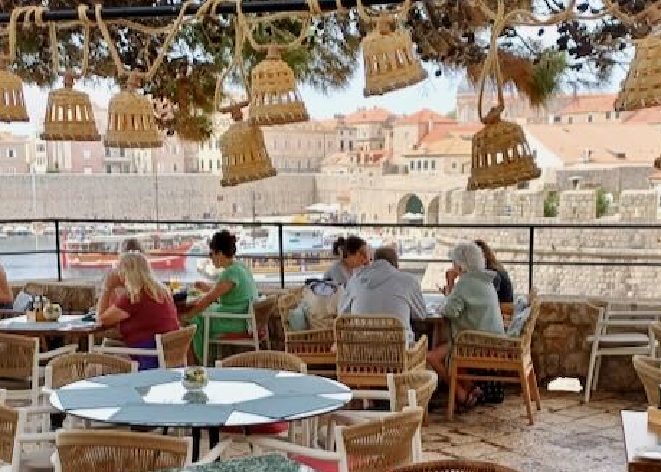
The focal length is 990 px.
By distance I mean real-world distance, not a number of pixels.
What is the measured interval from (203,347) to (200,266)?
186 inches

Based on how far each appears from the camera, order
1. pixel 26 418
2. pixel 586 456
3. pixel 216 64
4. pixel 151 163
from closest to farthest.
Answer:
pixel 26 418, pixel 586 456, pixel 216 64, pixel 151 163

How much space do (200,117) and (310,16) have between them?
450 cm

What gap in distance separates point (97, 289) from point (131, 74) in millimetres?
4998

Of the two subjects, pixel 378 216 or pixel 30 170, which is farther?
pixel 378 216

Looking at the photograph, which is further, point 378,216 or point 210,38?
point 378,216

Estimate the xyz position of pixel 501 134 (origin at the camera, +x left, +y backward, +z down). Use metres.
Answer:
(-0.37, -2.17, -0.22)

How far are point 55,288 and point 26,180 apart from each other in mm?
12198

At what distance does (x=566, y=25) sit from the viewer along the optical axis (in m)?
4.37

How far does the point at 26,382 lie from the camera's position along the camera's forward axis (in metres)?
5.27

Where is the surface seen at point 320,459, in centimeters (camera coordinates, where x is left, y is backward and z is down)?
(3, -304, 70)

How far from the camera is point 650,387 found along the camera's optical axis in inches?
146

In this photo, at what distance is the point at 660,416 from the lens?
3.05 m

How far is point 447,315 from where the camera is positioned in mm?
5780

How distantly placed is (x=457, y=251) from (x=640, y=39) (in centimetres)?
398

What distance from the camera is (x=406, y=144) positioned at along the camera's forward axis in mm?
47972

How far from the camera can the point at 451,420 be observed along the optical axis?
5.77 metres

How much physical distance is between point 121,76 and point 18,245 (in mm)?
5594

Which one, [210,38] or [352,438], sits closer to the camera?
[352,438]

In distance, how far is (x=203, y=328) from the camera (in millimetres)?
6431

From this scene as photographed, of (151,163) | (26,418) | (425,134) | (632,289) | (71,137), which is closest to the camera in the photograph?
(71,137)

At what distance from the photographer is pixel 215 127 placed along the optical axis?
675 cm

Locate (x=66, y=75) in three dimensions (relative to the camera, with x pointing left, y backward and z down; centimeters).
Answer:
(70, -270, -42)
